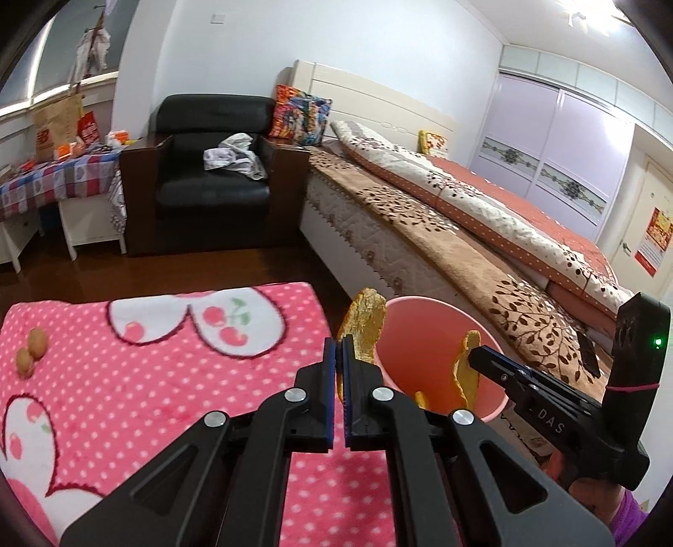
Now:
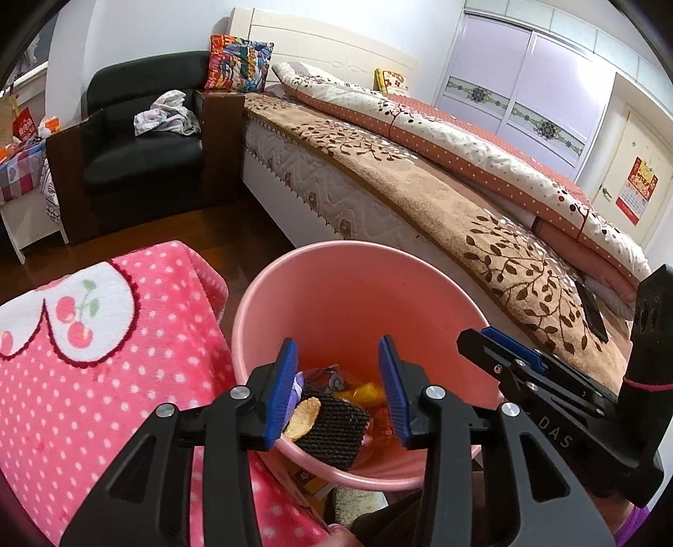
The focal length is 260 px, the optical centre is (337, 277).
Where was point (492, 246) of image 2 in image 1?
[511, 304]
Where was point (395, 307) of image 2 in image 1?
[442, 342]
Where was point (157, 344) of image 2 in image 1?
[307, 348]
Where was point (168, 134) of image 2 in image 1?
[236, 174]
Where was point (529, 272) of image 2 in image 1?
[537, 324]
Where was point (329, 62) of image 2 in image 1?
[380, 122]
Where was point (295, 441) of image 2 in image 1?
hidden
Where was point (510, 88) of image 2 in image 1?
[540, 149]
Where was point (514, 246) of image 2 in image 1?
[528, 304]
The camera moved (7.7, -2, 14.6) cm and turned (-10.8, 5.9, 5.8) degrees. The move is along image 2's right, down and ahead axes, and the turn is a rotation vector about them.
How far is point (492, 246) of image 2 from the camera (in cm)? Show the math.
Same point in image 1: (511, 304)
Lens distortion: too large to triangulate
Depth by eye ≈ 39.1 cm
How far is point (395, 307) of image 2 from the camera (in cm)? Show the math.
Same point in image 1: (442, 342)
Lens distortion: too large to triangulate
Depth by eye ≈ 29.0 cm
